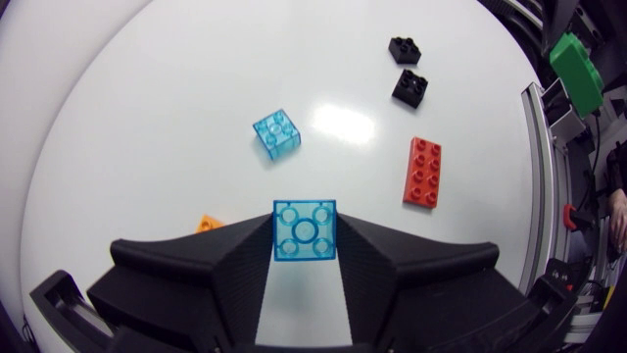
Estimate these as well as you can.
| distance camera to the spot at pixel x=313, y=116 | 8 in |
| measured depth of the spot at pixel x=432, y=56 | 10 in |
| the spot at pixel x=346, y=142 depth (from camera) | 8 in |
